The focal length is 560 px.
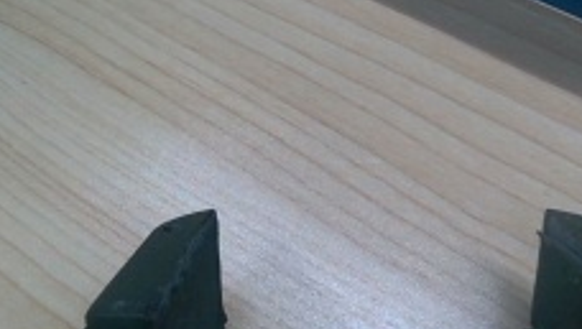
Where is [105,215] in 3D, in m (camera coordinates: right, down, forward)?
(-0.041, 0.012, 0.126)

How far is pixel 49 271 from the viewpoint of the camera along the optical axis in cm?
12.0

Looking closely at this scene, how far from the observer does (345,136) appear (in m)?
0.13

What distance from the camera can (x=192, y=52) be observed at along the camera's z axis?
6.02 inches

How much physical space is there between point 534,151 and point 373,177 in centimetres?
3.9

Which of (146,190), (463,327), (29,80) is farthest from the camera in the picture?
(29,80)

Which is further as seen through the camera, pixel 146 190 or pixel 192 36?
pixel 192 36

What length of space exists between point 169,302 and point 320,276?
0.05m

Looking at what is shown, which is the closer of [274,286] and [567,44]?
[274,286]

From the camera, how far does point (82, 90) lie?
0.15 m

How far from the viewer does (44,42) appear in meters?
0.16

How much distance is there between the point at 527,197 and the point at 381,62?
52 millimetres

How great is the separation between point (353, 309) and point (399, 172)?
0.115 feet

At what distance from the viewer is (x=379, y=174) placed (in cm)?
12.7

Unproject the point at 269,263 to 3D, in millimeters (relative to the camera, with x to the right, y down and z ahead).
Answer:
(-4, 21, 117)

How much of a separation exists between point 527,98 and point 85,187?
0.11 meters

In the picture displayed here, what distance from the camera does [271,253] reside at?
118mm

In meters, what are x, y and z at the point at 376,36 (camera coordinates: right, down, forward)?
(0.023, -0.034, 0.152)

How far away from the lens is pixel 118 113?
0.14m

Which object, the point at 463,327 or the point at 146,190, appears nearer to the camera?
the point at 463,327

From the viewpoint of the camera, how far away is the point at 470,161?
127 mm

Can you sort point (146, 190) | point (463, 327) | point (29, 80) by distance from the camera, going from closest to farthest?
point (463, 327), point (146, 190), point (29, 80)

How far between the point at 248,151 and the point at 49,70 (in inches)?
2.37
